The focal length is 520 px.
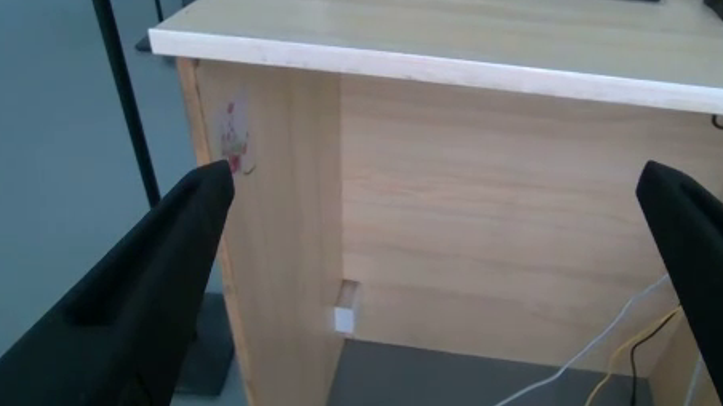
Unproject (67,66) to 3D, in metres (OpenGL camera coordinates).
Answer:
(-1.211, 0.563, -2.186)

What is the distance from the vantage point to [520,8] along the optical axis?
0.402m

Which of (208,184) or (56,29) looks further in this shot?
(56,29)

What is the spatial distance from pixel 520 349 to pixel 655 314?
0.915 feet

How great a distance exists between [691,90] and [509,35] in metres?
0.125

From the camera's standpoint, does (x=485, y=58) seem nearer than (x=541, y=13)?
Yes

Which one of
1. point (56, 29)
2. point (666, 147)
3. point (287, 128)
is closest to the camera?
point (287, 128)

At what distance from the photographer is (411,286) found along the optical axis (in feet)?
3.397

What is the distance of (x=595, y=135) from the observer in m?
0.773

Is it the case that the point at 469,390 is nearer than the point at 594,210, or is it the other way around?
the point at 594,210

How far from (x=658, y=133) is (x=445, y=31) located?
0.547 meters

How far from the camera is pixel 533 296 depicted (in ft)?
3.276

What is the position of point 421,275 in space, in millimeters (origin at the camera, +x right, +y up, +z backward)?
(112, -144, -1012)

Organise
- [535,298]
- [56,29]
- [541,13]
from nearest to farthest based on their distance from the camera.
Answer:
[541,13] → [535,298] → [56,29]

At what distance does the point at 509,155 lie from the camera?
81.8cm

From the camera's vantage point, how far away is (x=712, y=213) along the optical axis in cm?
10.4

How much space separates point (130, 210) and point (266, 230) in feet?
3.910

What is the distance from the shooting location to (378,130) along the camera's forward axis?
83.0 centimetres

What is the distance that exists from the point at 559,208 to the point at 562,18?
0.529 metres

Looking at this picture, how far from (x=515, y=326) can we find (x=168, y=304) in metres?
1.051

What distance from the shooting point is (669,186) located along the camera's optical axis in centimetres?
11.3

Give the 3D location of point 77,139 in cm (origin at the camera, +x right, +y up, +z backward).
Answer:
(-99.8, 22.1, -186.4)

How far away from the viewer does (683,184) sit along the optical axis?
11.3 centimetres
